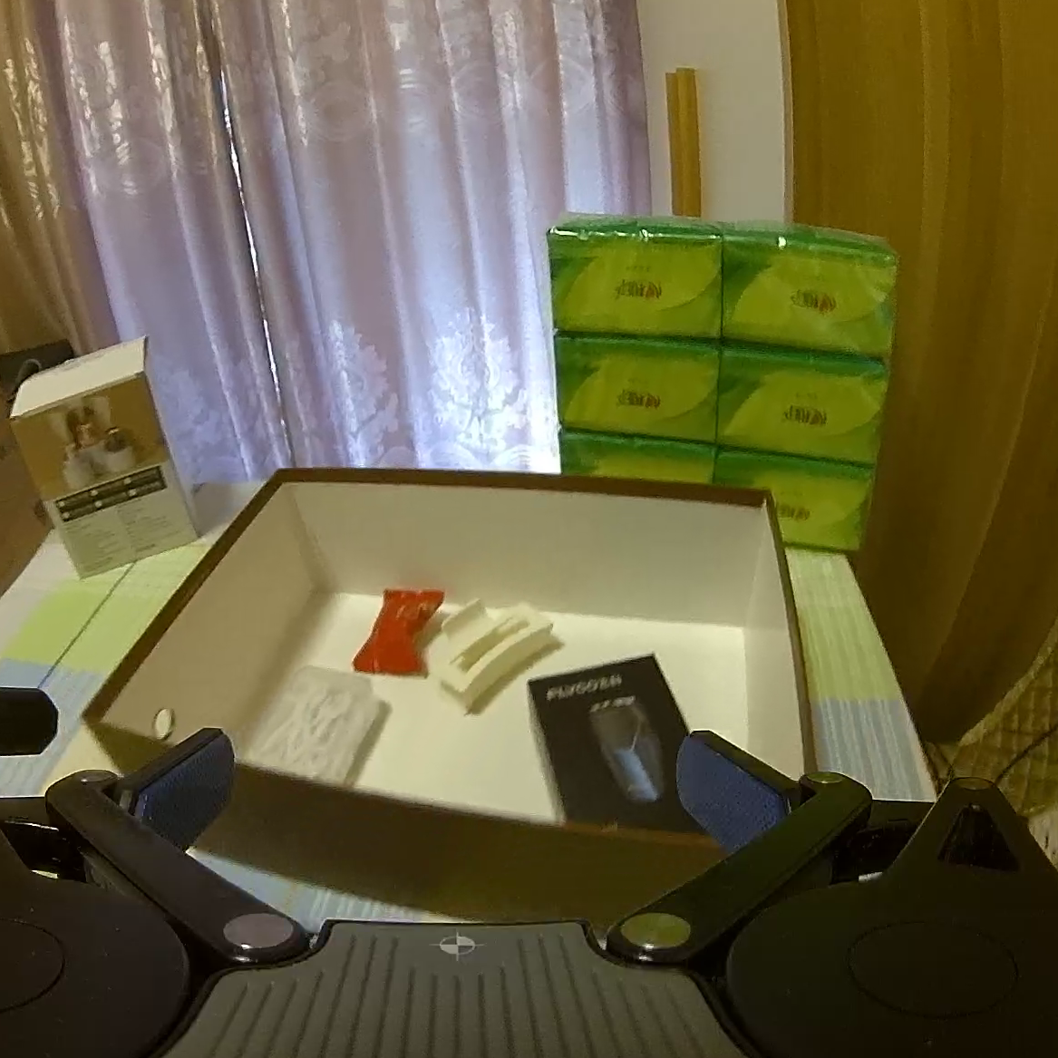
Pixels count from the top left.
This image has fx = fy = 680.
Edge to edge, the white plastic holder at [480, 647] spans 5.7 centimetres.
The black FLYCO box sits 36.0 centimetres from the camera.
